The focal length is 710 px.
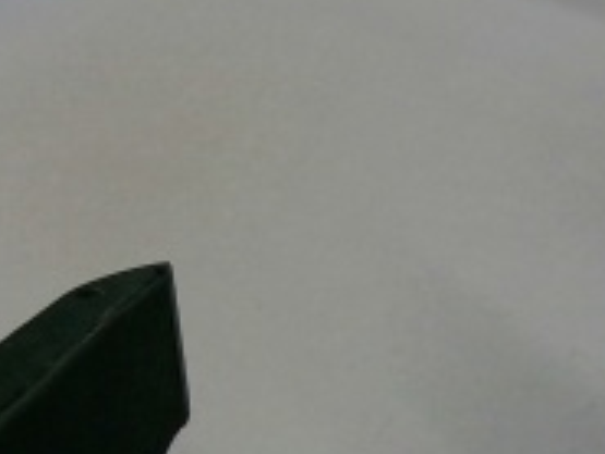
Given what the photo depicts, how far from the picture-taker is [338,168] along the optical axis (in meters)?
0.20

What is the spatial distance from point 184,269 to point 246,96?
69mm

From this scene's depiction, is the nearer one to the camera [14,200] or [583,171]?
[583,171]

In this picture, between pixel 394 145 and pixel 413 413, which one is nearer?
pixel 413 413

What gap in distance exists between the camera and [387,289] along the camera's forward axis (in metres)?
0.17

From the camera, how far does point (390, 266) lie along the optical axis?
0.17 meters

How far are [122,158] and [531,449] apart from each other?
16.4 cm

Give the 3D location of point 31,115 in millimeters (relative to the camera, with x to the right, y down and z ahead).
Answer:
(-95, -40, 283)

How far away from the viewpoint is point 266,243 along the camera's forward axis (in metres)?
0.20

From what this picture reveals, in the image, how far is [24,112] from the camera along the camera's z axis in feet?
0.94

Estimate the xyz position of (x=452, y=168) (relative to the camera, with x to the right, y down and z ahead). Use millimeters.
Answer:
(41, -16, 188)

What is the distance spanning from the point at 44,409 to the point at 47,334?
0.01m

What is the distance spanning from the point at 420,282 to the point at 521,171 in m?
0.04

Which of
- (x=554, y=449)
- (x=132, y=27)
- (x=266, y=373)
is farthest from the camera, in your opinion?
(x=132, y=27)

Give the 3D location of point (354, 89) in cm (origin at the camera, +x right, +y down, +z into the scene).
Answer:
(1.7, -4.3, 22.5)

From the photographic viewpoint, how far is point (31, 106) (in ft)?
0.94

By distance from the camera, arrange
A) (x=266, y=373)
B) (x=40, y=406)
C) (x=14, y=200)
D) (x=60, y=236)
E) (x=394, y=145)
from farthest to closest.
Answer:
(x=14, y=200) → (x=60, y=236) → (x=394, y=145) → (x=266, y=373) → (x=40, y=406)

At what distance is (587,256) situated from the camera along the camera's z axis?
154mm

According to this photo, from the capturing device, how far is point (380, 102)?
216 mm

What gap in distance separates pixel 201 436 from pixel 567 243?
0.09 metres

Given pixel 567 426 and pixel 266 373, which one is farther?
pixel 266 373

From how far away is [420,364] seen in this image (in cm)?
15.4

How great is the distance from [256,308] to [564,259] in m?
0.08
